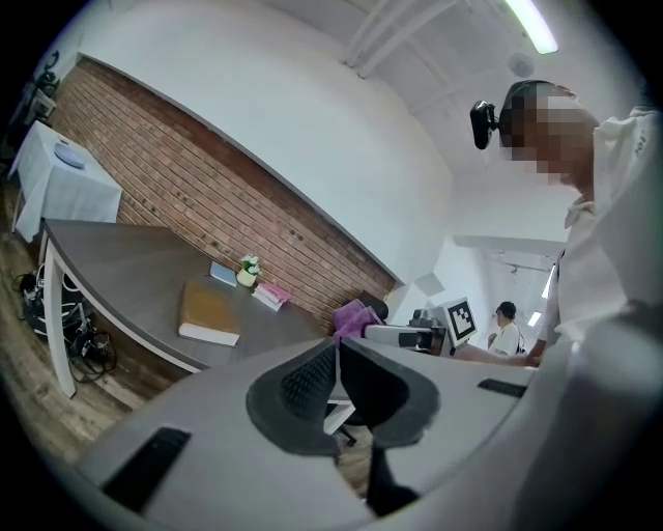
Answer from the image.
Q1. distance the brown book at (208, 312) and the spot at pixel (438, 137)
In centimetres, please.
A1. 247.0

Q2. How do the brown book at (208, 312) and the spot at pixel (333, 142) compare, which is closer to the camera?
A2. brown book at (208, 312)

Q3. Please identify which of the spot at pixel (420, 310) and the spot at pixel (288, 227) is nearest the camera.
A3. spot at pixel (420, 310)

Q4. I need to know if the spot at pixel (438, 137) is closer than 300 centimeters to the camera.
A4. yes

